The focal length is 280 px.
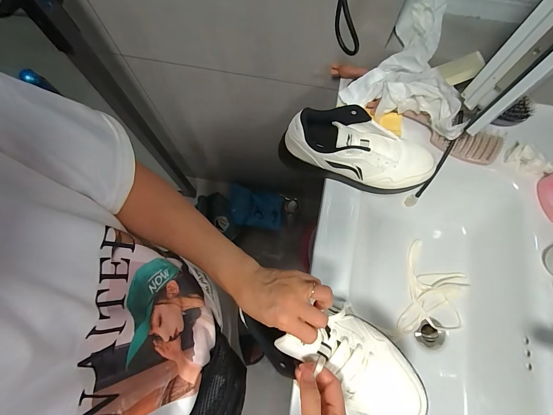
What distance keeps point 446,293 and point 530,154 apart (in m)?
0.31

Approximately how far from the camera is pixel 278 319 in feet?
1.04

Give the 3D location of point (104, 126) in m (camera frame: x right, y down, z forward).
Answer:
(-0.176, -0.084, 0.285)

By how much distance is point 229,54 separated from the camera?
0.66m

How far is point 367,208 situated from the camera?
23.59 inches

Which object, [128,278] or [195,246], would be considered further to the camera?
[195,246]

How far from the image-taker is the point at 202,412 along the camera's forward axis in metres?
0.32

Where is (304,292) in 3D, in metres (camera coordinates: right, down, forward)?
(0.033, 0.102, 0.331)

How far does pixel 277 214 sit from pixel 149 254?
37.72 inches

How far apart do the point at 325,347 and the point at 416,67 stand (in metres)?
0.53

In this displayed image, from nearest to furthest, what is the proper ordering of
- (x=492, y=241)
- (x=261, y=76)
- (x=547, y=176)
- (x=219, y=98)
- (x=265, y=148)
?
1. (x=547, y=176)
2. (x=492, y=241)
3. (x=261, y=76)
4. (x=219, y=98)
5. (x=265, y=148)

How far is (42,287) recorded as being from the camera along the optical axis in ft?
0.60

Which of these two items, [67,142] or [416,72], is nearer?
[67,142]

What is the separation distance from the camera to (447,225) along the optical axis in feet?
2.00

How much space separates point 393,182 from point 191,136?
2.745 ft

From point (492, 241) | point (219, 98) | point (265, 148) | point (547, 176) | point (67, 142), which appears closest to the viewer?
point (67, 142)

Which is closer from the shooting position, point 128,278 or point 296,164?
point 128,278

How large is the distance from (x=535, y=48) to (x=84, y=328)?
1.884 feet

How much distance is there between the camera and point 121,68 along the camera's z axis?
737mm

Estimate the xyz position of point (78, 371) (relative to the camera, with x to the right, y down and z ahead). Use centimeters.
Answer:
(-14.7, 12.2, 20.6)

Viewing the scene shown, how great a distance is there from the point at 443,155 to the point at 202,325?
534 mm

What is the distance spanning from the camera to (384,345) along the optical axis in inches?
14.90

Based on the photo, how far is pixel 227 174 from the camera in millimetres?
1297
